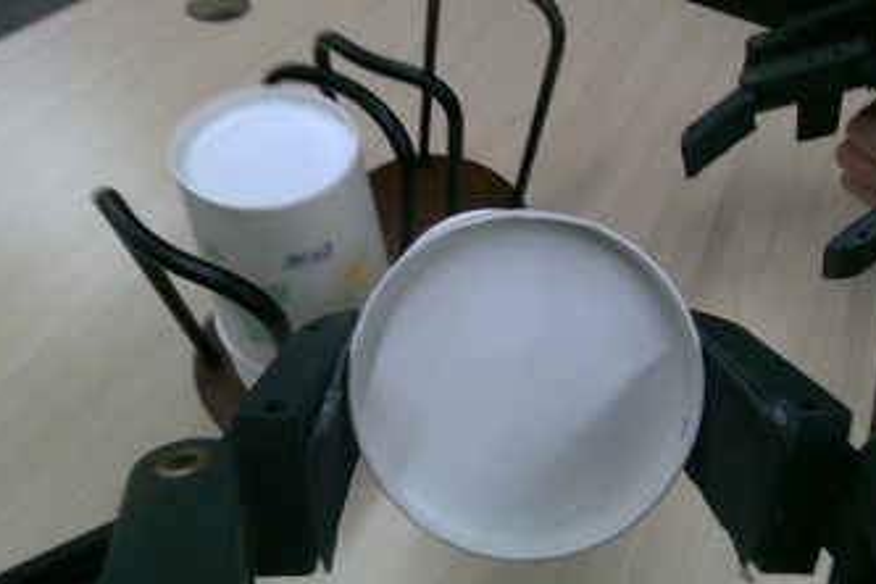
Do you know how wide the white paper cup near [527, 372] is (inches)? 2.0
